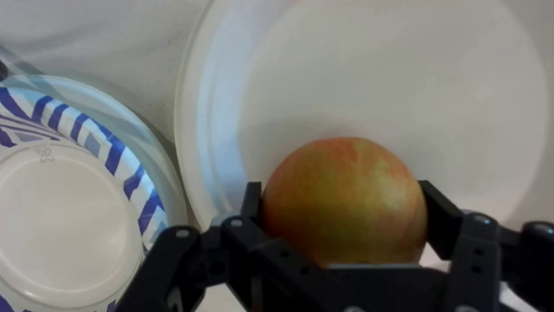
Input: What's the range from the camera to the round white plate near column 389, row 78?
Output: It's 6.6 in away.
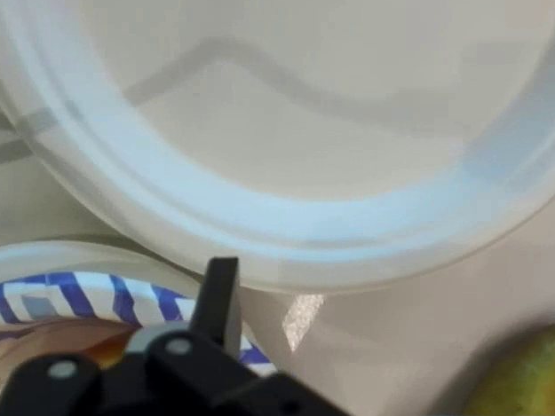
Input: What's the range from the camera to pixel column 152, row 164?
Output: It's 8.5 in away.
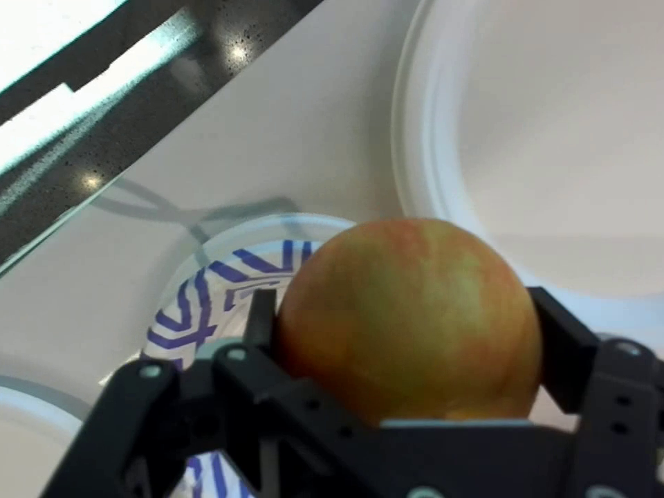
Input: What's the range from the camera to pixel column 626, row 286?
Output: It's 9.9 in away.
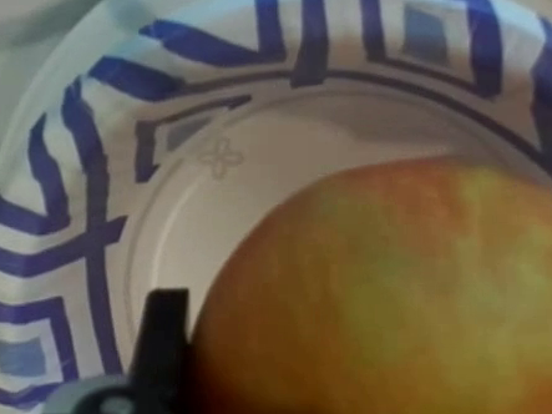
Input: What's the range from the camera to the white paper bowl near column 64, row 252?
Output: It's 7.6 in away.
